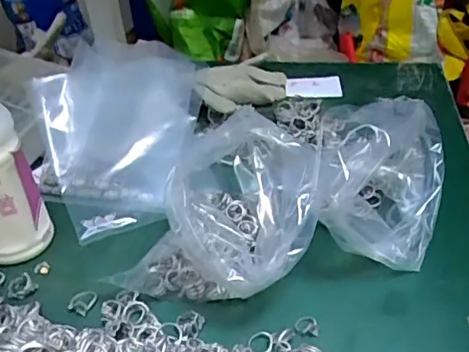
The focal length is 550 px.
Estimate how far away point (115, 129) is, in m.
0.575
